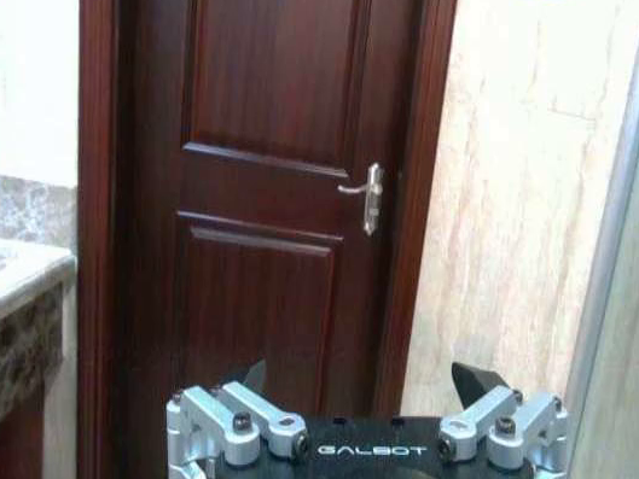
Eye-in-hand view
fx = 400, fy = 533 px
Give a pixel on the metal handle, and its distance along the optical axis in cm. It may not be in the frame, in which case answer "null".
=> (371, 191), 103.6 cm
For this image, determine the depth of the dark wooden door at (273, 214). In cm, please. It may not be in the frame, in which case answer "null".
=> about 104.5 cm
